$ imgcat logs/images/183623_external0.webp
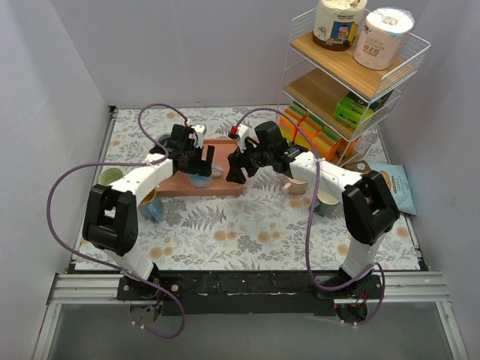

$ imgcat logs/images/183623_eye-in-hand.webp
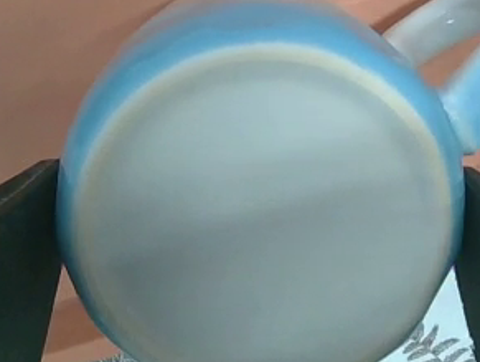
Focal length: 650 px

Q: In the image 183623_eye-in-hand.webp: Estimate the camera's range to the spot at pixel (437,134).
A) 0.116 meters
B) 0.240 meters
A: A)
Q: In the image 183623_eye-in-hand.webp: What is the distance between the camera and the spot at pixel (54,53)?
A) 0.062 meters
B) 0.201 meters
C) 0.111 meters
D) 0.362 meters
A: B)
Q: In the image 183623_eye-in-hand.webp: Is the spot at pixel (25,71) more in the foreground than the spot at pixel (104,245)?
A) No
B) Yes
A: A)
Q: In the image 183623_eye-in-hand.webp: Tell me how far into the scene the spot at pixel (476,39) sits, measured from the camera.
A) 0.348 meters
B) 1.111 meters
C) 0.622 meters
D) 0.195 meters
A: D)
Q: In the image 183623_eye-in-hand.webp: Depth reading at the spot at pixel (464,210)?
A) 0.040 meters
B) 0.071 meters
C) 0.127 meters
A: C)
